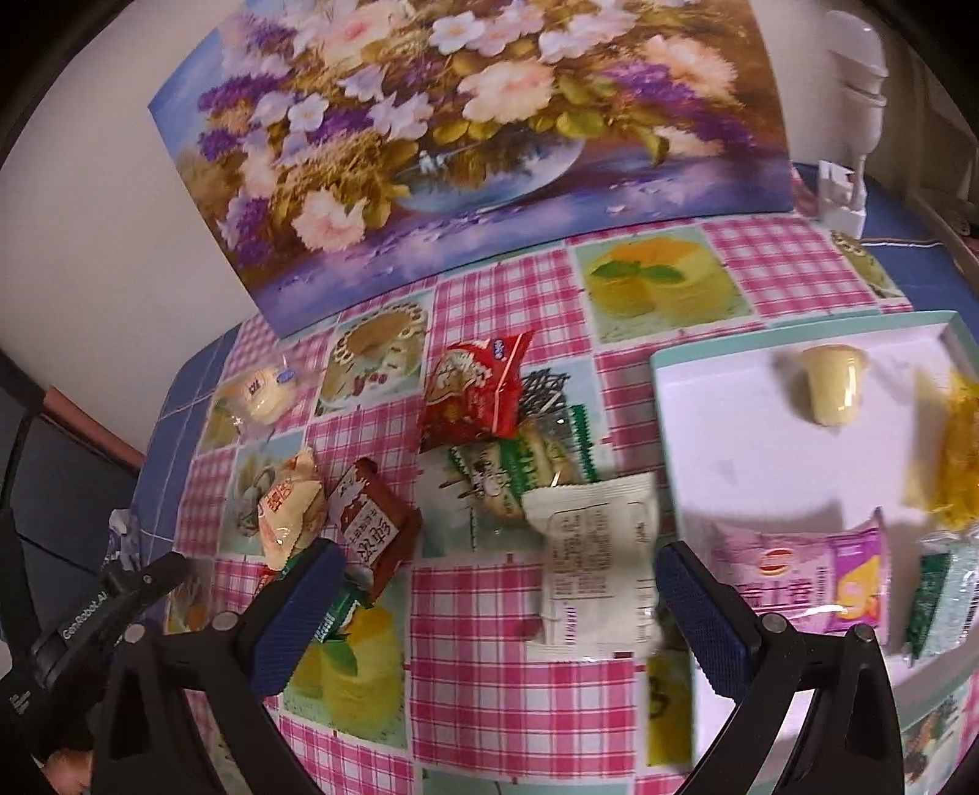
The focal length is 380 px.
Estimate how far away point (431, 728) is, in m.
0.160
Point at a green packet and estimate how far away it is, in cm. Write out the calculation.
Position in the image: (549, 451)
Opposite edges: (472, 491), (592, 444)
Apparent size = sqrt((592 - 472)**2 + (491 - 444)**2) = 129 px
Real size ~ 7.0 cm
Depth = focal length * real size / apparent size = 380 * 7.0 / 129 = 20.6 cm
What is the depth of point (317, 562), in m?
0.086
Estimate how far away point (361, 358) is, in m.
0.323
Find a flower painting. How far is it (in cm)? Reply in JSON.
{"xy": [355, 150], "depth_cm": 24.8}
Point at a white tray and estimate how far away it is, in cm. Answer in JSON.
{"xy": [746, 454], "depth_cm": 16.9}
